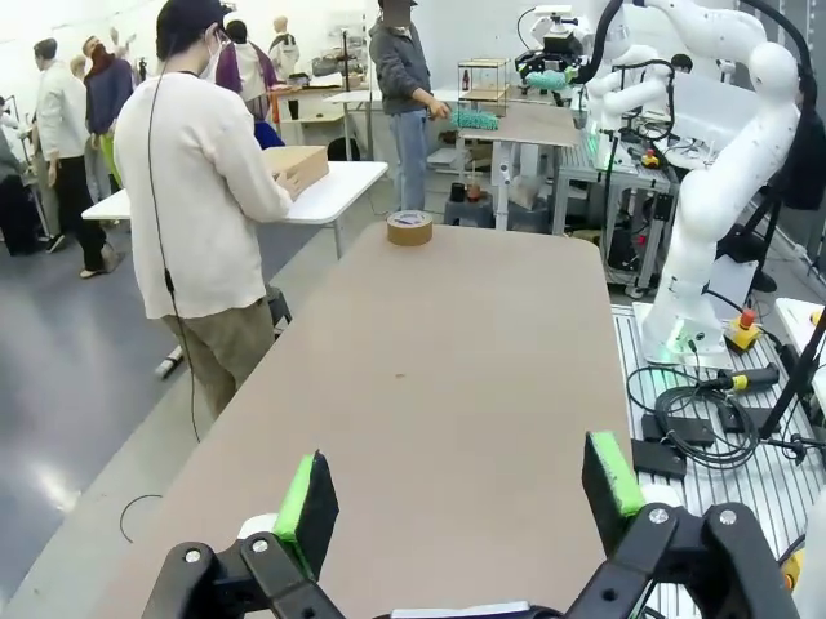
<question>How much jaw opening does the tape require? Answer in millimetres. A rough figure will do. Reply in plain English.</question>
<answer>Best guess: 111 mm.</answer>
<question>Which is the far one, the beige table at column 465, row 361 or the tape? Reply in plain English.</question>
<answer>The tape is deeper.</answer>
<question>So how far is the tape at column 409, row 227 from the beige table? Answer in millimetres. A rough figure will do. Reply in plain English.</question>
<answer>I get 443 mm.</answer>
